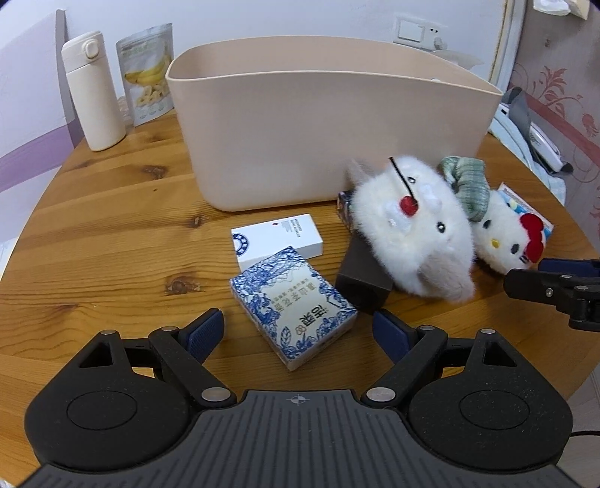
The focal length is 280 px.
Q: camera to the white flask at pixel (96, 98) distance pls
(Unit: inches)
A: 10.3 in
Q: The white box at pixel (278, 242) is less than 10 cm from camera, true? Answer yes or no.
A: no
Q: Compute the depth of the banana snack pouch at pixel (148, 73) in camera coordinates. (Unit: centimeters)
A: 32.6 cm
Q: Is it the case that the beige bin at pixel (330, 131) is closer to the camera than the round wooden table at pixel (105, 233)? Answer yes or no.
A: yes
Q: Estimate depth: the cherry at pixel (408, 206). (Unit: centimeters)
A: 13.6 cm
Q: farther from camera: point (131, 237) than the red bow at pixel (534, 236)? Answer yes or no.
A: yes
